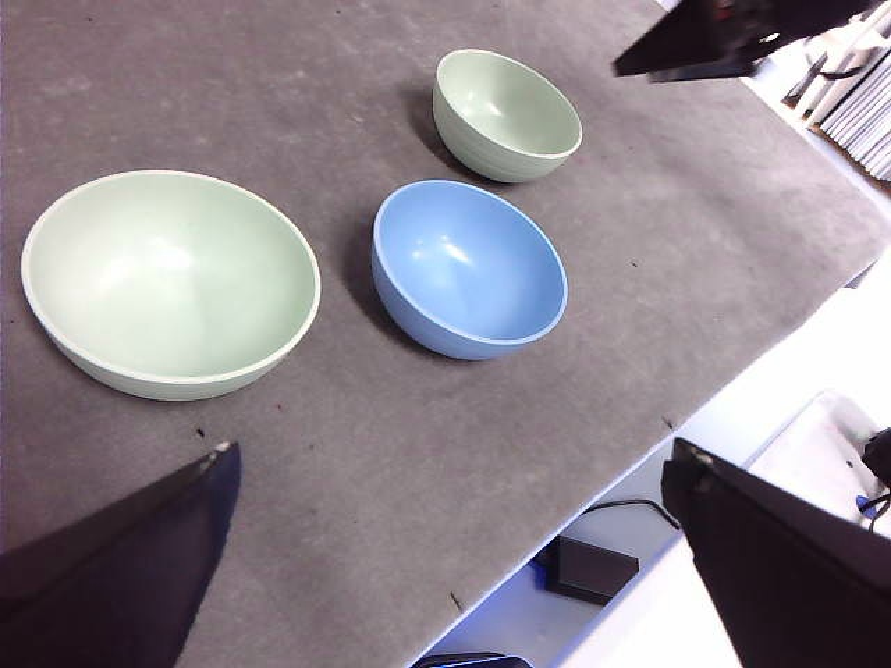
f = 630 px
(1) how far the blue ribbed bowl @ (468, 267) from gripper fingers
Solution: 35.1 cm.
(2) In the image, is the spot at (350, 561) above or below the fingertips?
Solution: Below.
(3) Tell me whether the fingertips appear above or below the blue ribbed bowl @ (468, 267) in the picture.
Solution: Below.
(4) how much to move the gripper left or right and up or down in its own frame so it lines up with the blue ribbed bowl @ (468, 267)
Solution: 1.0 cm to the right and 4.7 cm down.
